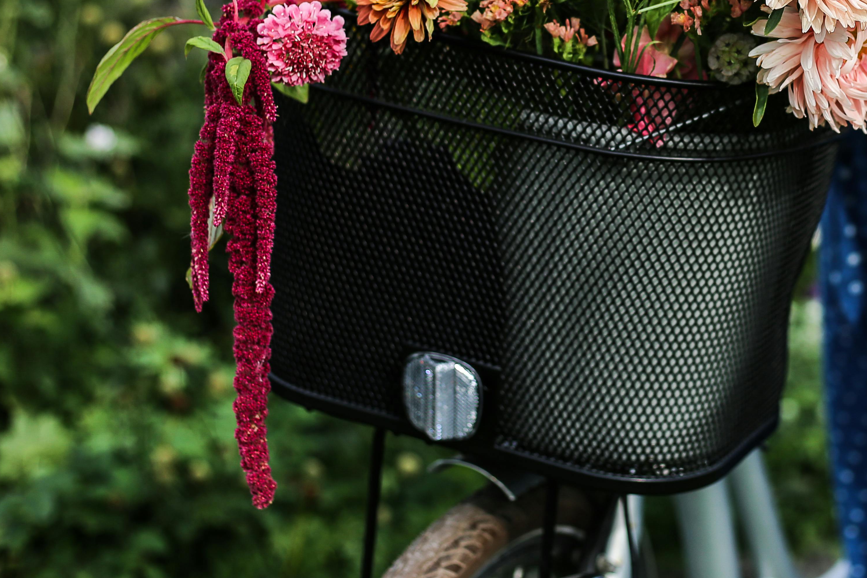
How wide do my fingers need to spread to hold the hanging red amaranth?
About 4.4 centimetres
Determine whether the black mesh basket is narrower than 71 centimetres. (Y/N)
Y
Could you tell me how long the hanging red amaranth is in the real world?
About 26.8 centimetres
